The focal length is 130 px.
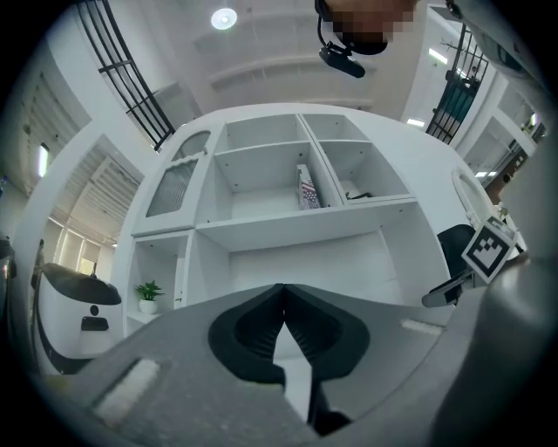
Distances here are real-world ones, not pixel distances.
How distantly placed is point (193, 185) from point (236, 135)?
1.578 ft

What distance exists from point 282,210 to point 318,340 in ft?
1.803

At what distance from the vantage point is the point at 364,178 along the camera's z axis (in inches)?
22.06

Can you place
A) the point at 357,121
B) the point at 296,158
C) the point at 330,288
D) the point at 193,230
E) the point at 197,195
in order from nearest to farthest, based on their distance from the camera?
the point at 193,230
the point at 197,195
the point at 330,288
the point at 296,158
the point at 357,121

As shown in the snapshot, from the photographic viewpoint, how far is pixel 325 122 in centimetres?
63.0

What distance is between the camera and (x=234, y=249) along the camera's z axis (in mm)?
501

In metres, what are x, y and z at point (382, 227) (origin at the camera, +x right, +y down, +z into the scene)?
(0.445, 0.029, 0.490)

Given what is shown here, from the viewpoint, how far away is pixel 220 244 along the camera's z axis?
17.09 inches

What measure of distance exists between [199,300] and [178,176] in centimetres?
43.7

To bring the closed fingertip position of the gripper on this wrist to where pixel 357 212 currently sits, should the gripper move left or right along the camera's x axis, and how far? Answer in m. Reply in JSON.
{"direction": "right", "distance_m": 0.204}

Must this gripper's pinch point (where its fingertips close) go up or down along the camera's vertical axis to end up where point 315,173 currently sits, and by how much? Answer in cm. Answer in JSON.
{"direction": "up", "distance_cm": 22.9}

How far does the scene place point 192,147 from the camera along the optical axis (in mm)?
507

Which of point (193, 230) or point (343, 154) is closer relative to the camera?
point (193, 230)

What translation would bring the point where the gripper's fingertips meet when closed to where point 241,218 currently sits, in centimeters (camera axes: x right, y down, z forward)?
(-10.3, -5.9, 21.0)

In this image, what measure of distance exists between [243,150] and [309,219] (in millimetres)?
367

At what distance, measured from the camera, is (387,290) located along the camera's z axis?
16.77 inches

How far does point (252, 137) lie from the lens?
689 mm

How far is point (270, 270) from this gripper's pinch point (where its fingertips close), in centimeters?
43.4

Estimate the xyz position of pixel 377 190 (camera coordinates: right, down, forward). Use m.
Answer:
(0.423, -0.130, 0.486)

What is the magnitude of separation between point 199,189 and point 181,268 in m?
0.384

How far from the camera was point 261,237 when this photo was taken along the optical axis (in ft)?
1.346

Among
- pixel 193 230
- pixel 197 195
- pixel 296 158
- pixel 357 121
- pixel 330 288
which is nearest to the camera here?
pixel 193 230

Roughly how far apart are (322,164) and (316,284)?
0.439 meters

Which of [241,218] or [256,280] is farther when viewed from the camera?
[256,280]

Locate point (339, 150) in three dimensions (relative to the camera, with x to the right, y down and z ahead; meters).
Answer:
(0.253, -0.300, 0.495)

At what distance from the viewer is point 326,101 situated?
10.469 ft

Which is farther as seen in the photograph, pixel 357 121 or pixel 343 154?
pixel 357 121
